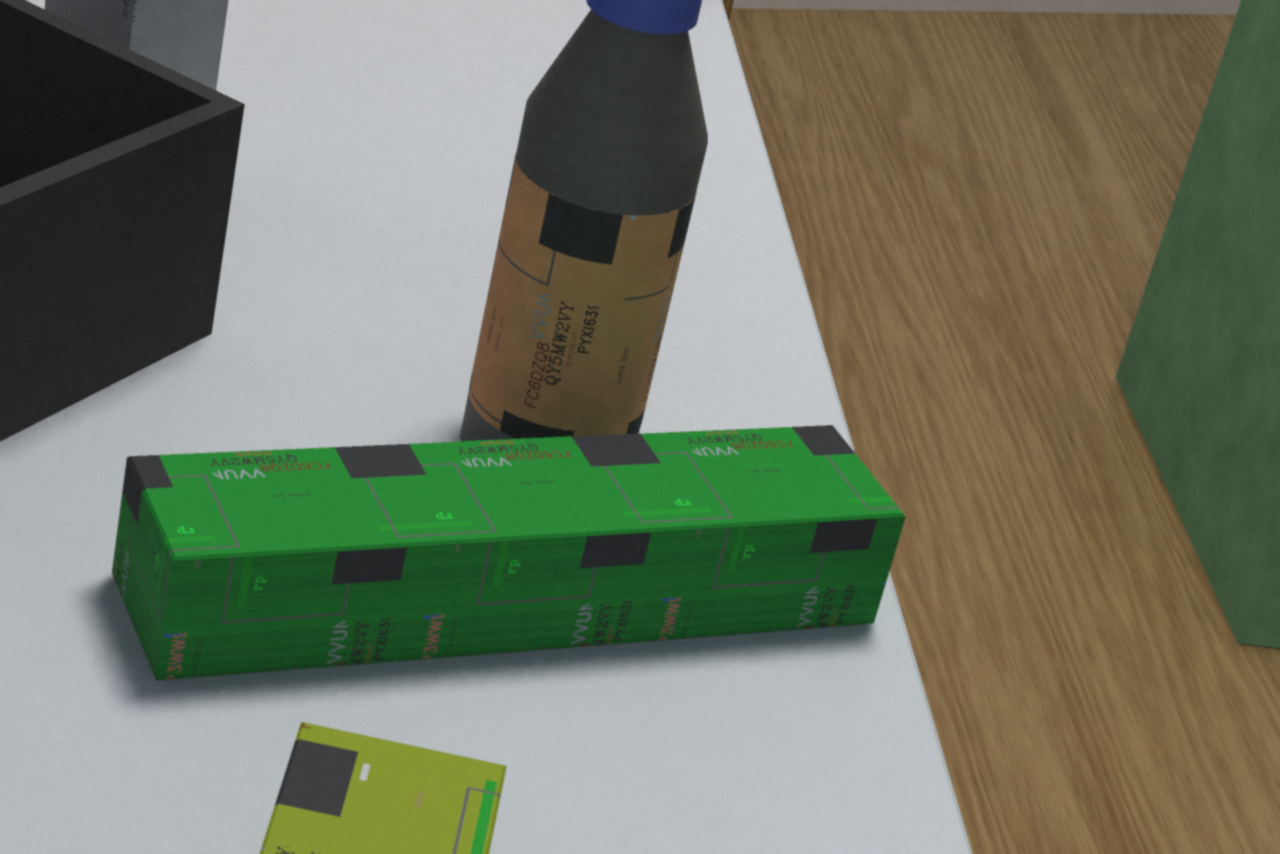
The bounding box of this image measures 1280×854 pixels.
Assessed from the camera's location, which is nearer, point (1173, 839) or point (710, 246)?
point (710, 246)

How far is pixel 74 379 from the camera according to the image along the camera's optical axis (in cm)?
77.8

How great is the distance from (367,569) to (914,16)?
123.73 inches

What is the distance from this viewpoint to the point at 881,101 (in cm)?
348.3

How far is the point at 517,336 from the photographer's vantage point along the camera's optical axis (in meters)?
0.77

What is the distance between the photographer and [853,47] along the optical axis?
11.857 feet

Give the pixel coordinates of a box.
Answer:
(495, 546)

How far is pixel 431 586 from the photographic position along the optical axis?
0.70m

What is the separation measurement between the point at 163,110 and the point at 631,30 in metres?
0.15

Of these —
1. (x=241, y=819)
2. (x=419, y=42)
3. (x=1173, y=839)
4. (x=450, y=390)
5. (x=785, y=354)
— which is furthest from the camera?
(x=1173, y=839)

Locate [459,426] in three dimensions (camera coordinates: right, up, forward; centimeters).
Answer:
(-5.2, 0.0, 81.5)

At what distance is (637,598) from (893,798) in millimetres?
84

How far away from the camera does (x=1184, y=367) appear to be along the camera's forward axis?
2.78 m

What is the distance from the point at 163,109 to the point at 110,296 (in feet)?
0.20

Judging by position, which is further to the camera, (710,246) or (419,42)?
(419,42)

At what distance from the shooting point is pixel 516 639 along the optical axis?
0.72 meters

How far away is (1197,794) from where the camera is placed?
2362 millimetres

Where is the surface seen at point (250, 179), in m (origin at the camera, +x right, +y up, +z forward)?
(-0.126, 0.080, 0.920)
